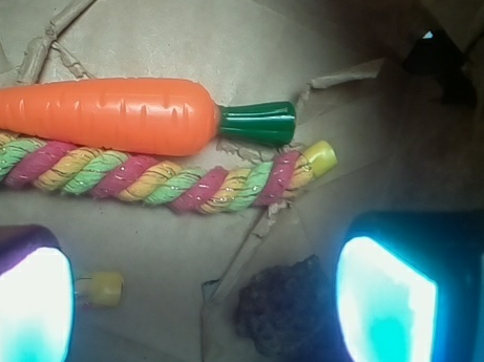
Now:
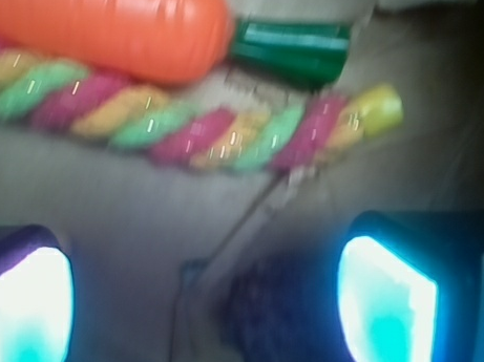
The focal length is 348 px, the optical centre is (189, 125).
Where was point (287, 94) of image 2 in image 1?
[260, 153]
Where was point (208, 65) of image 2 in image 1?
[206, 142]
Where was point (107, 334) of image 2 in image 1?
[154, 342]
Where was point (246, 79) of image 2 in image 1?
[230, 146]
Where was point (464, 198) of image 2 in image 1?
[398, 209]
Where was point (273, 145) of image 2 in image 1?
[254, 189]
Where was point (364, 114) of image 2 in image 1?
[311, 161]
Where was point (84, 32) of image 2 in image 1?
[125, 132]
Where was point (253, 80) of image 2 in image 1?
[235, 146]
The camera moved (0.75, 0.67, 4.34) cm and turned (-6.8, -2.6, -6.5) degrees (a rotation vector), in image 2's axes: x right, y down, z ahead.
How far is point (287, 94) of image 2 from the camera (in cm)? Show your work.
Match in image 1: (260, 153)
Lens distortion: small
Without the rotation = (260, 153) rotated by (6.8, 2.6, 6.5) degrees = (275, 121)
Disparity in y = 121 - 94 = 27 px
Pixels from centre = 121 - 125 = -4 px
Depth = (focal length * move down - pixels from centre * move ahead) / disparity = (348 * 0.67 - (-4) * 4.34) / 27 = (233.16 - (-17.36)) / 27 = 250.52 / 27 = 9.3 cm
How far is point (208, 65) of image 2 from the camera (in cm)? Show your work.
Match in image 1: (206, 142)
Lens distortion: small
Without the rotation = (206, 142) rotated by (6.8, 2.6, 6.5) degrees = (222, 103)
Disparity in y = 103 - 65 = 38 px
Pixels from centre = 103 - 125 = -22 px
Depth = (focal length * move down - pixels from centre * move ahead) / disparity = (348 * 0.67 - (-22) * 4.34) / 38 = (233.16 - (-95.48)) / 38 = 328.64 / 38 = 8.6 cm
